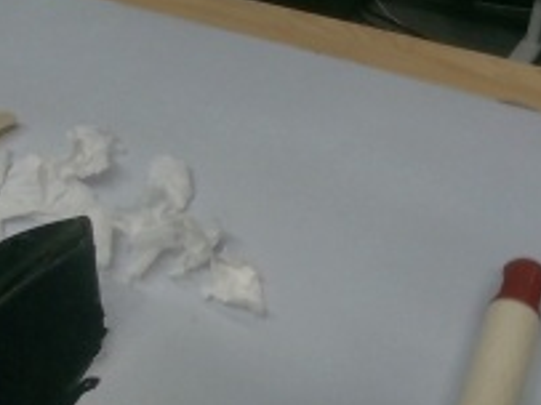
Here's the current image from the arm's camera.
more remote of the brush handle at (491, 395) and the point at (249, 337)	The point at (249, 337).
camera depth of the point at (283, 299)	277 millimeters.
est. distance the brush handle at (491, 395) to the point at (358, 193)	142 millimeters.
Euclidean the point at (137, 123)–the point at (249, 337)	191 millimeters.
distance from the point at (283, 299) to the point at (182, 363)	55 millimeters.
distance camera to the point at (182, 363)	256 millimeters.
